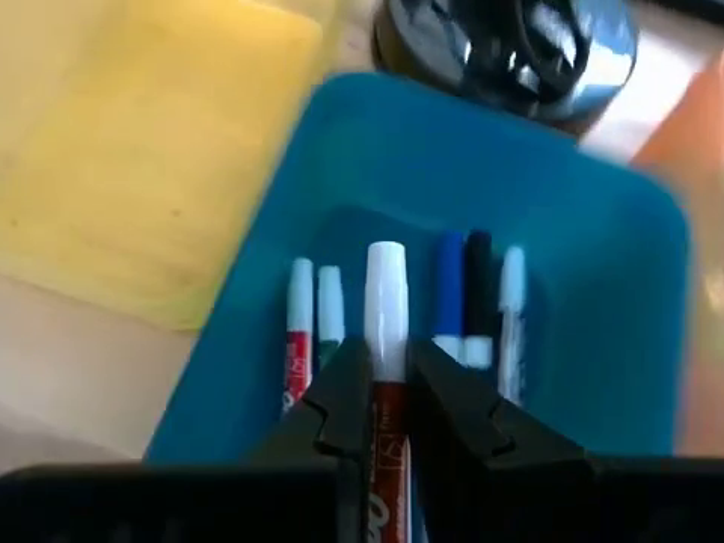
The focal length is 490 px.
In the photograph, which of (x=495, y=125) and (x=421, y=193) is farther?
(x=421, y=193)

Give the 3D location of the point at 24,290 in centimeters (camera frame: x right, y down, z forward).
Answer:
(-12.7, 0.7, 17.7)

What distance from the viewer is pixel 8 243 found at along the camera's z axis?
179 millimetres

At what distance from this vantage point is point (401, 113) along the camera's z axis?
169 mm

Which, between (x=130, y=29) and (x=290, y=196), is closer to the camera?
(x=290, y=196)

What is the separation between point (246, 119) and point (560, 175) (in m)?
0.14

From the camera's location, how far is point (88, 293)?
180mm

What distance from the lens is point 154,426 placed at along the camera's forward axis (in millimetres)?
170

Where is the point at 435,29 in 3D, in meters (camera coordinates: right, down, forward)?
(0.032, -0.106, 0.213)

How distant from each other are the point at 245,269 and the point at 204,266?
0.203ft

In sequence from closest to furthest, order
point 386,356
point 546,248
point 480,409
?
1. point 480,409
2. point 386,356
3. point 546,248

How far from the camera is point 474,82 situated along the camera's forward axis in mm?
209

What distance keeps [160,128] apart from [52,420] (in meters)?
0.12

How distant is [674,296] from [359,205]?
4.62 inches

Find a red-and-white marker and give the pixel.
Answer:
[385, 325]

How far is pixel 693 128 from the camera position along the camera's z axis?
19.9 cm

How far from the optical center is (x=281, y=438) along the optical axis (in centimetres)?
6.3

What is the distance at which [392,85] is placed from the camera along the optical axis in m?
0.16
